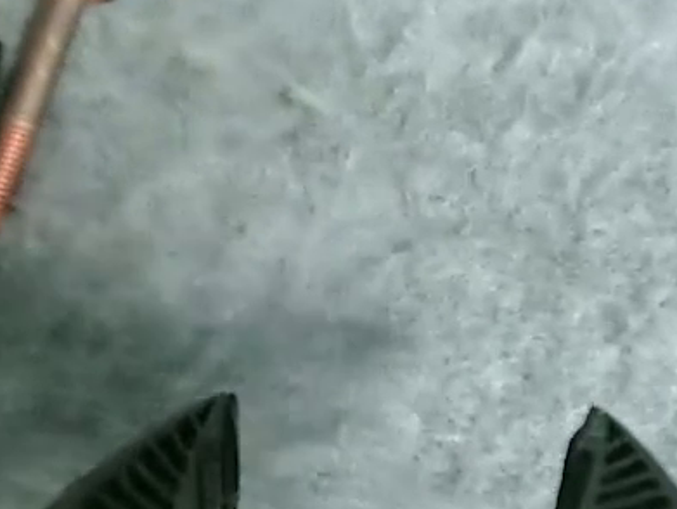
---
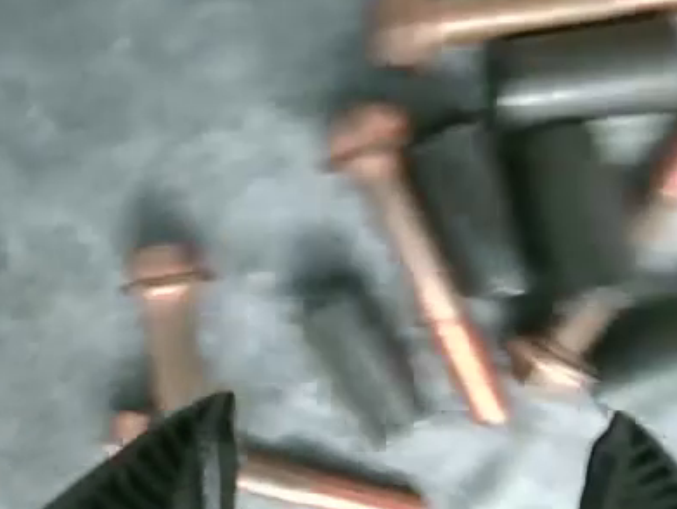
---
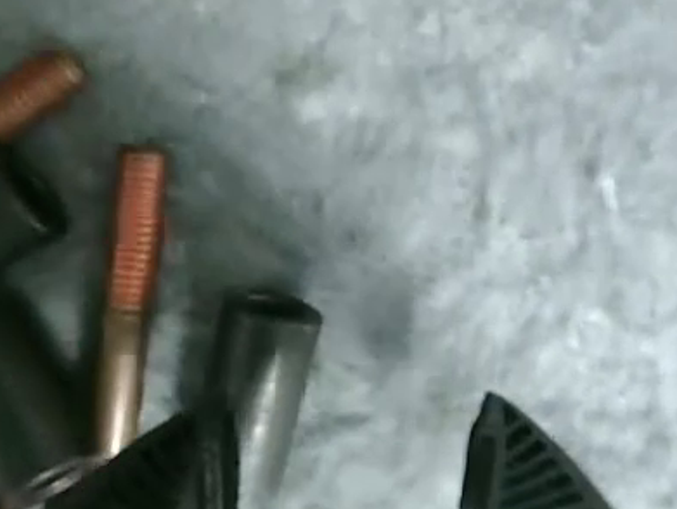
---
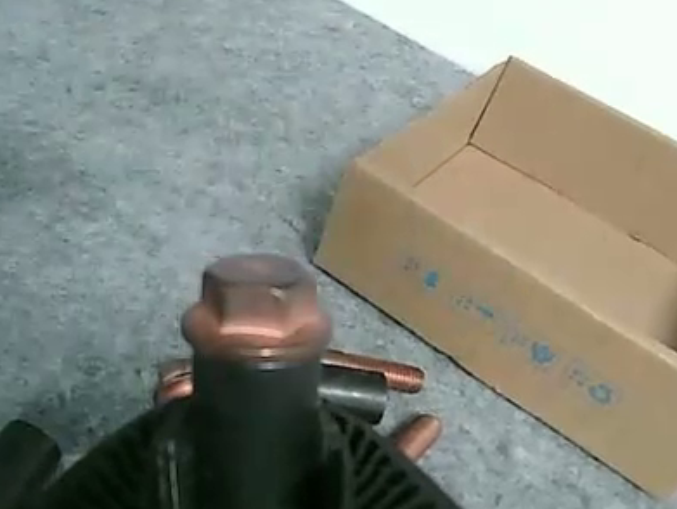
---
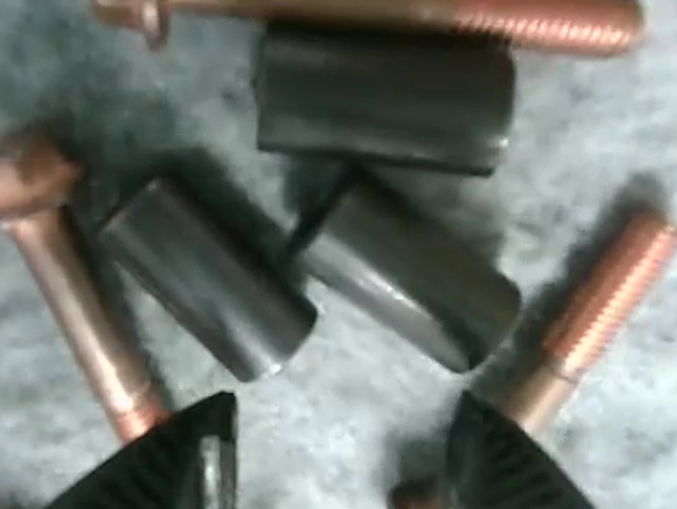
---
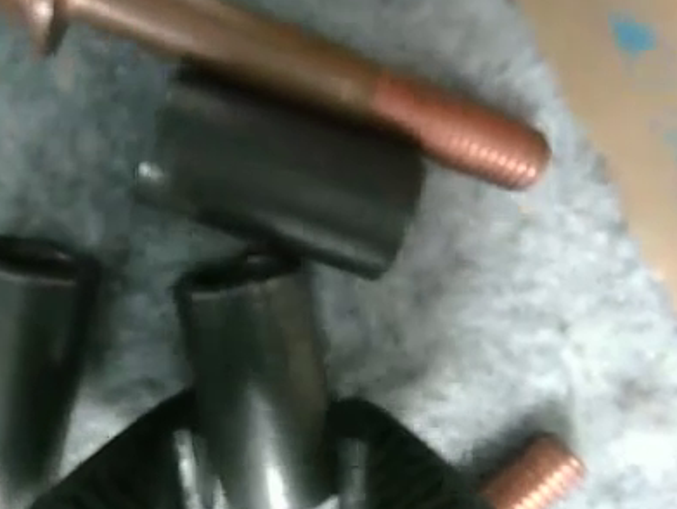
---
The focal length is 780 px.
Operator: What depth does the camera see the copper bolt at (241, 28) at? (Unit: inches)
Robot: 3.7
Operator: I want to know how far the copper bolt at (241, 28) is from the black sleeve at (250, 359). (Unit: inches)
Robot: 1.6
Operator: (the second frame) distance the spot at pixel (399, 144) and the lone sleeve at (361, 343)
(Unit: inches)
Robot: 1.7
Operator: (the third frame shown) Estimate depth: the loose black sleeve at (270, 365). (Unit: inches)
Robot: 5.1
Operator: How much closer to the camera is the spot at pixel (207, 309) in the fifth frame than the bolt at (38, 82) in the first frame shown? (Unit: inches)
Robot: 2.6
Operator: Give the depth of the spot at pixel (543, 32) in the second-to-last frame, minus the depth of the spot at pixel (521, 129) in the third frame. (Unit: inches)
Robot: -1.0
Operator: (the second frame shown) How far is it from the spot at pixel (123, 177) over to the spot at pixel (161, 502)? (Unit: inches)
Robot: 3.3
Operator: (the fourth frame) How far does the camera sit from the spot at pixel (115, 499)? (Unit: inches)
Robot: 3.7
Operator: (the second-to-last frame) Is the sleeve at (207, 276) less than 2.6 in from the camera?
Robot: no
